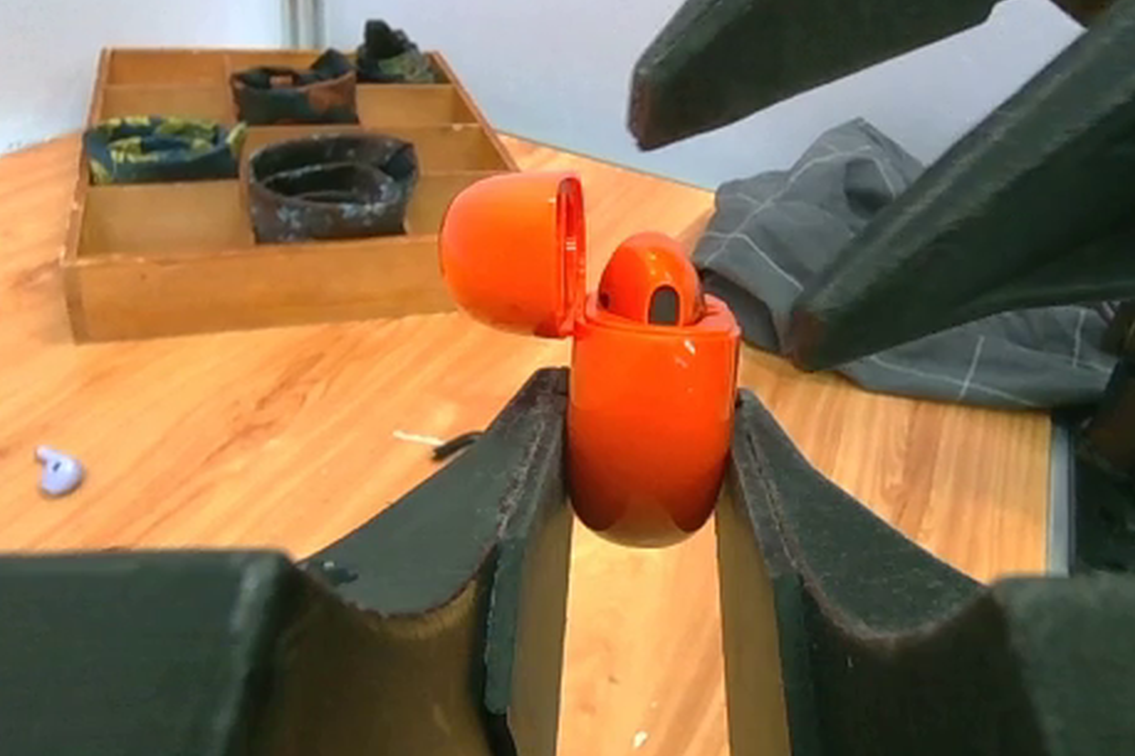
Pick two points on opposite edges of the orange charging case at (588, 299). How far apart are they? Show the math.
Physical size: about 4.7 cm
Edge pixels: (516, 174), (711, 512)
Apparent size = sqrt((711 - 516)^2 + (512 - 174)^2) = 390 px
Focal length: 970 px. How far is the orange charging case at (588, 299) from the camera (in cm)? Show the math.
Depth = focal length * physical size / apparent size = 970 * 4.7 / 390 = 11.7 cm
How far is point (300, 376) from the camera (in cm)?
49.6
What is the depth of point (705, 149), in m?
0.86
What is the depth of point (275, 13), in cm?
92.9
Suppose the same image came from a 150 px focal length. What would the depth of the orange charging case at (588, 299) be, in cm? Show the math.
Depth = focal length * physical size / apparent size = 150 * 4.7 / 390 = 1.8 cm
